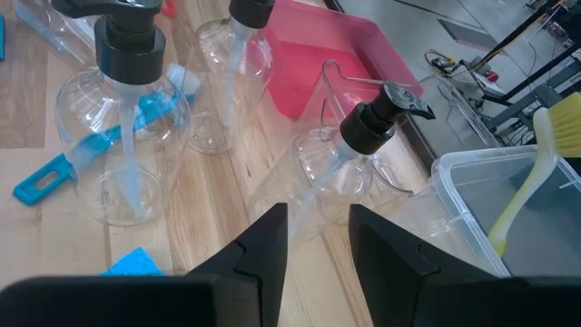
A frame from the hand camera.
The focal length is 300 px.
Work out how far the surface at (373, 274) is from the upright bottles at pixel (123, 136).
a. 0.072 m
b. 0.148 m
Answer:
b.
Work out how far the surface at (537, 202) is from the surface at (122, 268).
a. 0.749 m
b. 0.451 m
Answer:
b.
Work out how far the surface at (425, 93) is from the surface at (242, 151).
a. 0.718 m
b. 0.152 m
c. 0.330 m
Answer:
c.
Work out how far the surface at (123, 17) is from the surface at (234, 77).
a. 0.278 m
b. 0.129 m
c. 0.602 m
Answer:
b.
Nearer to camera: the surface at (425, 93), or the upright bottles at pixel (123, 136)?
a. the upright bottles at pixel (123, 136)
b. the surface at (425, 93)
Answer:
a.
